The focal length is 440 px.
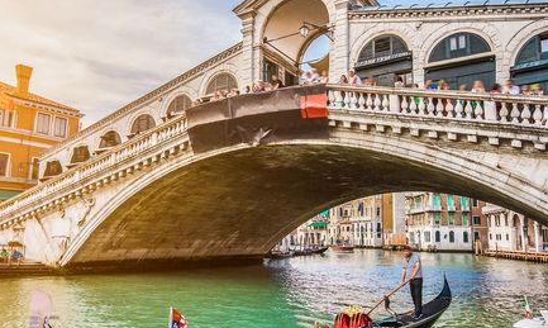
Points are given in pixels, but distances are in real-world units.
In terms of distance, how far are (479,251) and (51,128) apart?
42.6 meters

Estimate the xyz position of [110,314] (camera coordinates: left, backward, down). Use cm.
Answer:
(382, -1030, 352)

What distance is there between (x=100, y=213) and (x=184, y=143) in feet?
16.4

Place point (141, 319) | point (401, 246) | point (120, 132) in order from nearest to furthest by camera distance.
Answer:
point (141, 319) < point (120, 132) < point (401, 246)

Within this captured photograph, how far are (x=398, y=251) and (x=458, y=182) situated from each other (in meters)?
45.0

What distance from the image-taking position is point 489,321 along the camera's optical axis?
10044mm

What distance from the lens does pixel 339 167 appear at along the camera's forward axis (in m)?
16.4

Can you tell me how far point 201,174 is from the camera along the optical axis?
1669cm

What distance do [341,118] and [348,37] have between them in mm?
4617

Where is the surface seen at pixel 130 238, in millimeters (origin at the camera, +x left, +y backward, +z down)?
(6504, -20052, 3398)

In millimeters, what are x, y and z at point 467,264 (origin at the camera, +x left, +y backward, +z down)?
(-14677, -33205, 7579)

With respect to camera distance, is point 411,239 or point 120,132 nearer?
point 120,132

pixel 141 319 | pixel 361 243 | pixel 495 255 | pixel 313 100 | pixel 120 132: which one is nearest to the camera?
pixel 141 319

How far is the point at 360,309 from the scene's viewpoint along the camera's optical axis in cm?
714

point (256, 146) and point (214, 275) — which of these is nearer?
point (256, 146)

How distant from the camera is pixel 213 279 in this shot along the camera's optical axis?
61.5 ft

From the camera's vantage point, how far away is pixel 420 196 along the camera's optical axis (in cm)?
5853

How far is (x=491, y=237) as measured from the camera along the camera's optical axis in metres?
48.4

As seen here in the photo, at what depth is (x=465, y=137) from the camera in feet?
34.1

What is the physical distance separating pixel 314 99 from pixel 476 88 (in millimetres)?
4219

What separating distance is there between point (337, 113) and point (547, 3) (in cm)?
655

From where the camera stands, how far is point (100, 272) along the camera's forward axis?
1940 cm

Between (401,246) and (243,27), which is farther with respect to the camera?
(401,246)
